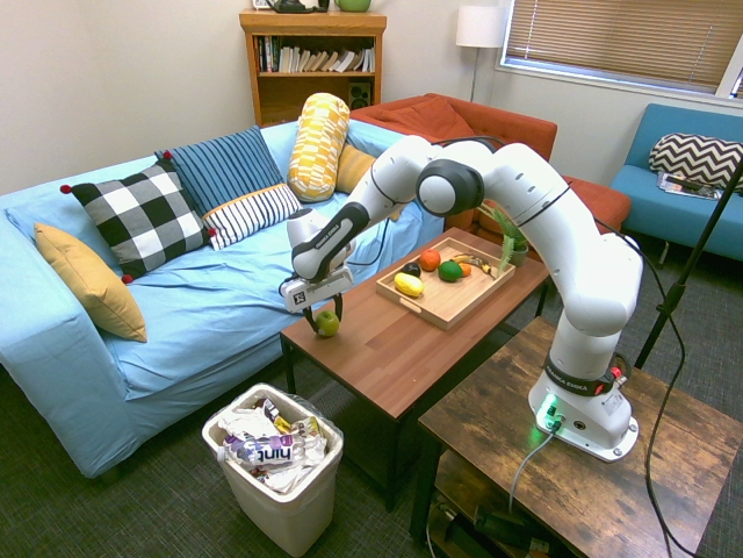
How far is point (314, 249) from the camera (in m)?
1.03
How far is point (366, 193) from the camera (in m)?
0.95
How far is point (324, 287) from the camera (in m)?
1.25
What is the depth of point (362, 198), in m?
0.95
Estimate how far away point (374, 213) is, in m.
0.96
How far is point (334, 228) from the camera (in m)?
0.99
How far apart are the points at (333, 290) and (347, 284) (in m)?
0.04
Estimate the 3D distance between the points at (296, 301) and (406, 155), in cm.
52.4
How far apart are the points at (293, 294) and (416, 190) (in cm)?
46.2
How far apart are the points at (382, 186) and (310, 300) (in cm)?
43.5
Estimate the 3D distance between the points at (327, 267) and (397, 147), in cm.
31.6
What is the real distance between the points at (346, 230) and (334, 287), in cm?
32.2
